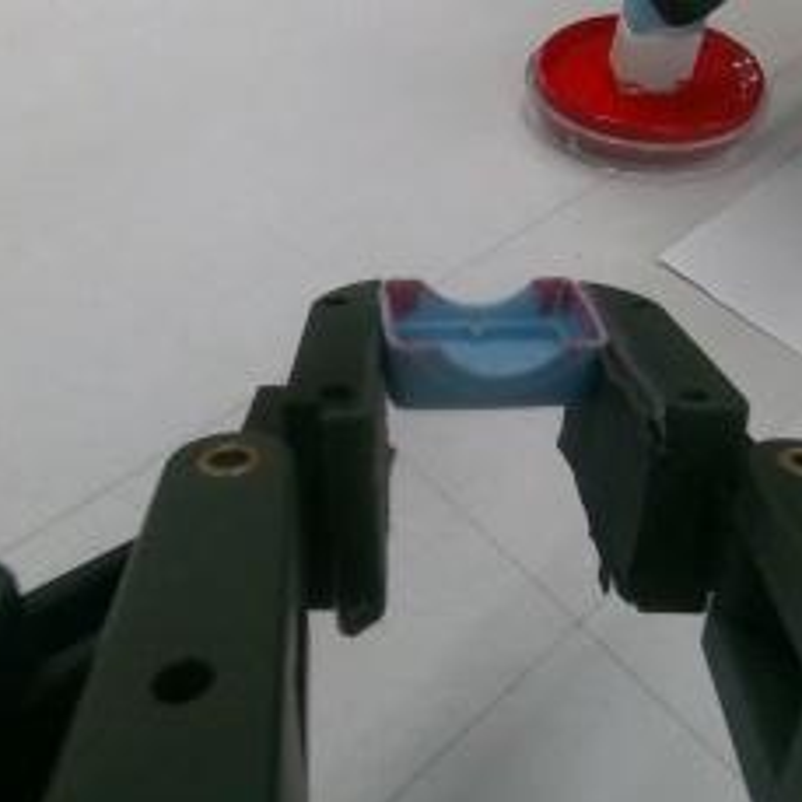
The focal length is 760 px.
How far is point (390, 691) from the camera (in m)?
0.142
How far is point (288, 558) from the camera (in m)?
0.065
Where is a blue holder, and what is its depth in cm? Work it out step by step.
Location: (471, 369)
Opposite edges: (386, 344), (604, 344)
Span in pixels = 604 - 386 = 218 px
Actual span ~ 2.9 cm
Distance = focal length * actual span / span in pixels = 760 * 2.9 / 218 = 10.1 cm
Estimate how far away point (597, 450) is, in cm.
10.3
